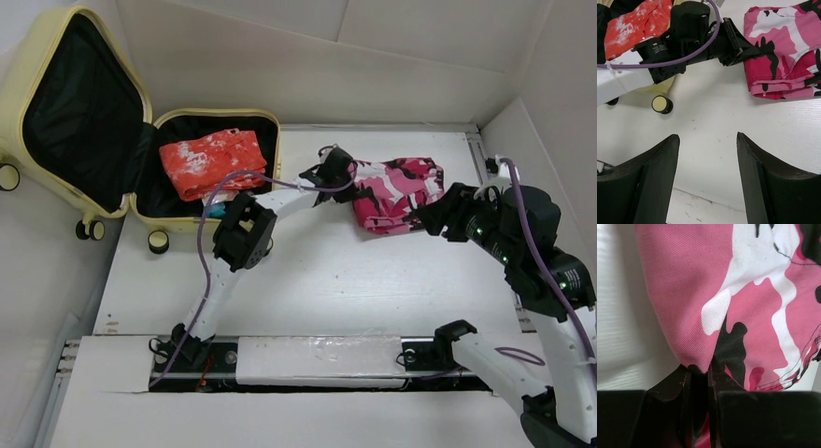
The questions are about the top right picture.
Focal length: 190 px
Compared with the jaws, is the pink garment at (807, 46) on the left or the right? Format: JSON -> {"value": "right"}
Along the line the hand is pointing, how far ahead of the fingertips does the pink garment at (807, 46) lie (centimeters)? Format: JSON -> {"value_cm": 31.7}
